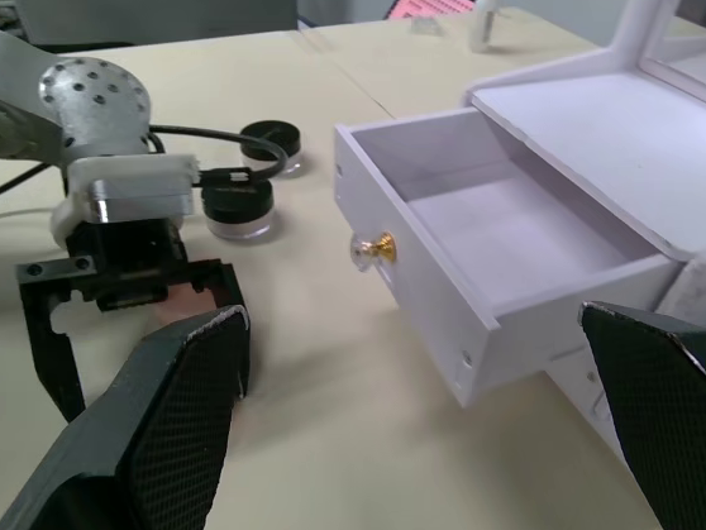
Question: From the camera, how far is the spot at (294, 147)? [meters] Leave out the unit.
Answer: 0.443

Question: the depth at the spot at (9, 113)? [meters] Leave out the unit.
Answer: 0.259

Question: So how far away from us is the spot at (681, 514) in this picture? [meters] Leave out the unit.
Answer: 0.070

Question: What's the z-distance of the spot at (640, 368) from the camera? [meters] Leave out the unit.
Answer: 0.079

Question: What's the distance to the spot at (663, 197) from the camera position? [meters] Leave out the unit.
Answer: 0.213

Question: For the log: distance between the spot at (663, 197) and the spot at (585, 158)? [meters] Leave out the unit.
Answer: 0.041

